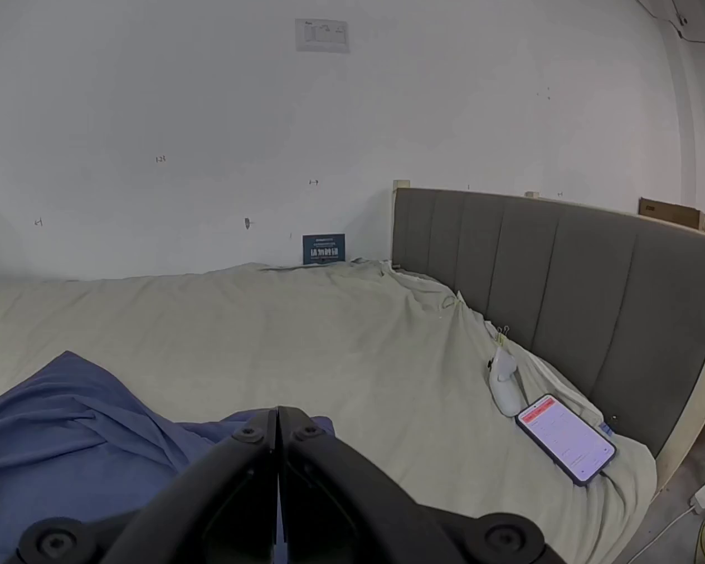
Operator: Which is further off, the spot at (514, 313) or the spot at (126, 51)? Return JSON.
Robot: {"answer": "spot at (126, 51)"}
Operator: Which is further off, the spot at (547, 167) or the spot at (59, 228)? Return JSON.
Robot: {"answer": "spot at (547, 167)"}
Operator: Let me know whether the spot at (367, 108) is farther from the camera than 700 mm. Return JSON.
Robot: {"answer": true}
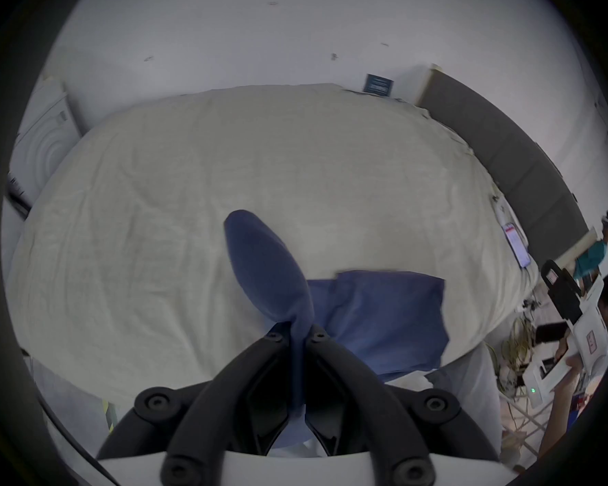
Operator: Which is further off, the spot at (277, 174) or the spot at (296, 71)? Return JSON.
Robot: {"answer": "spot at (296, 71)"}
Operator: Which is further off, the spot at (391, 151) or the spot at (283, 187)? Return JSON.
Robot: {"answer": "spot at (391, 151)"}
Operator: Let me know whether the spot at (330, 279) is farther from the camera than 200 mm. Return JSON.
Robot: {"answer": true}
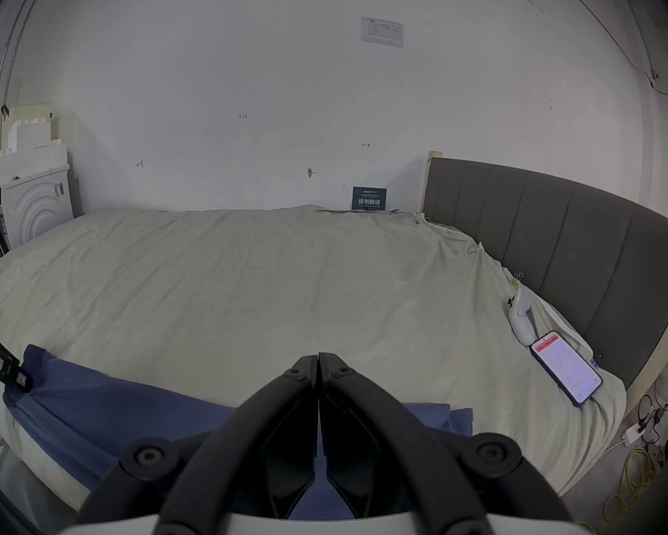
Operator: Which is further off, the spot at (327, 182) or the spot at (469, 166)? Return JSON.
Robot: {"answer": "spot at (327, 182)"}
Operator: Which is further off, the spot at (167, 101) or the spot at (233, 354)? Return JSON.
Robot: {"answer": "spot at (167, 101)"}
Operator: Let me know whether the spot at (460, 292) is farther from the camera than 1000 mm. Return JSON.
Robot: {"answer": false}
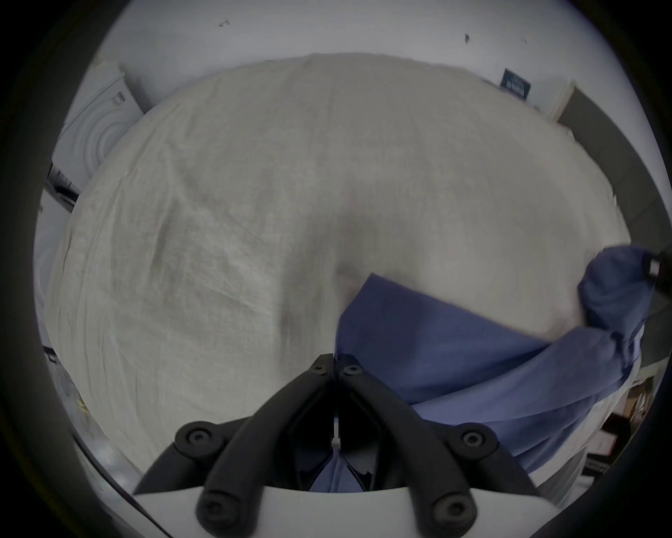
Operator: Which is further off, the spot at (347, 289) or the spot at (180, 216)? Return JSON.
Robot: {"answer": "spot at (180, 216)"}
Operator: Which is further off, the spot at (387, 358) or the spot at (397, 238)? Return JSON.
Robot: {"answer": "spot at (397, 238)"}
Operator: Let me know whether the spot at (458, 251) is farther from the camera than 80 mm. Return JSON.
Robot: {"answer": true}
